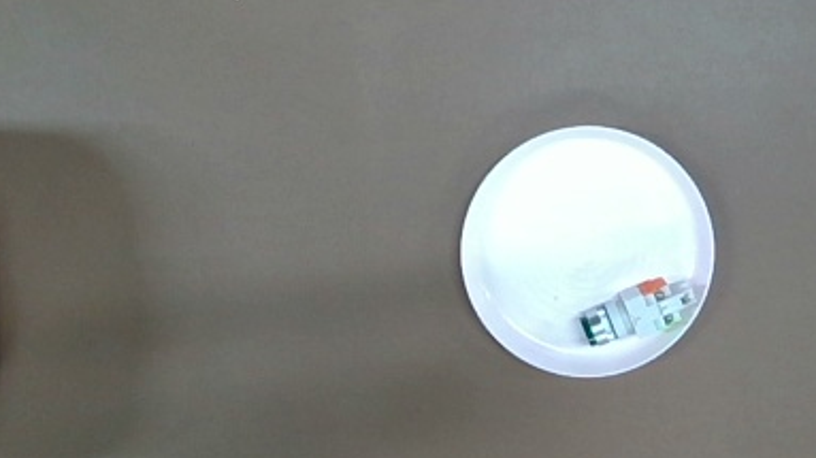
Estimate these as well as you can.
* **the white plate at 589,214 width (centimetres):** 18.4
